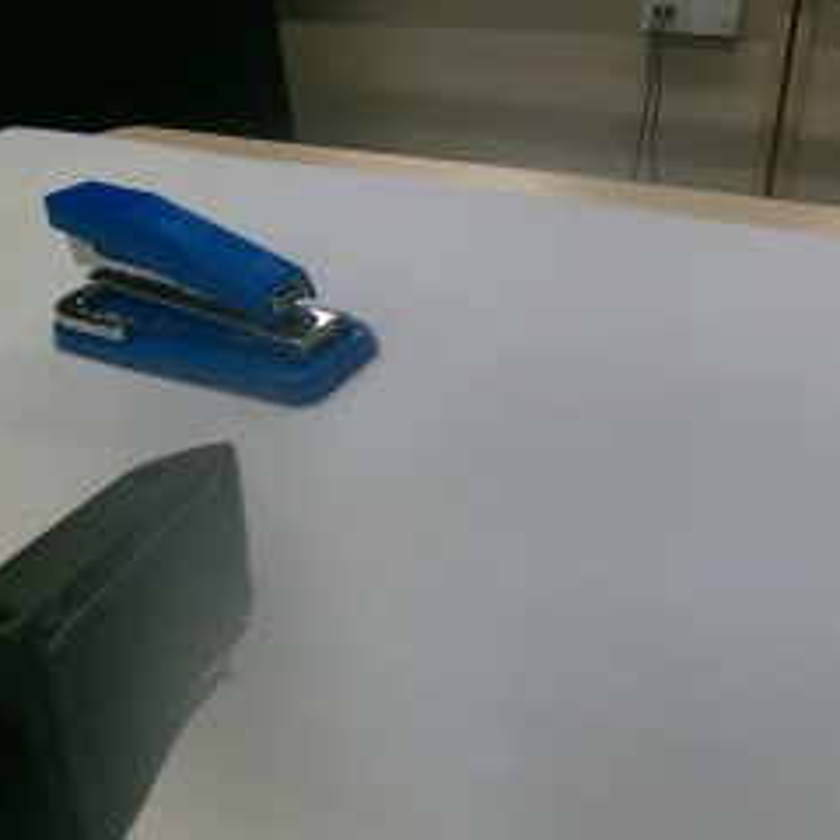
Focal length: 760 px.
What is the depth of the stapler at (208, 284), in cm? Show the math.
Actual span ≈ 5.7 cm
Edge pixels: (185, 378), (223, 229)
Span in pixels = √((223 - 185)² + (378 - 229)²) = 154 px
Depth = focal length · actual span / span in pixels = 760 · 5.7 / 154 = 28.1 cm
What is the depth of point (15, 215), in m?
0.436
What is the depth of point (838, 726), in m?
0.164
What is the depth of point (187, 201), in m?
0.450
